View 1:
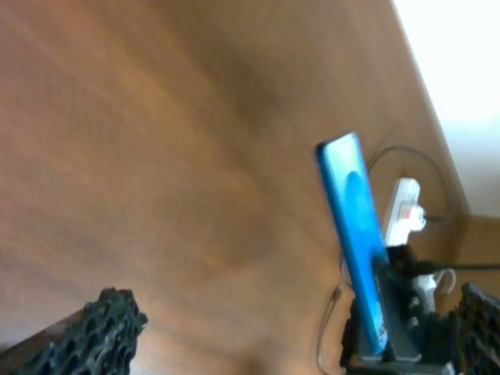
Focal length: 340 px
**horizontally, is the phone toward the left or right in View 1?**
right

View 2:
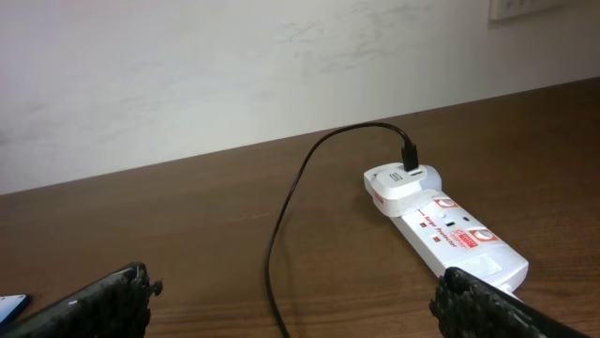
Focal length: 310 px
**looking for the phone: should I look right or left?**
left

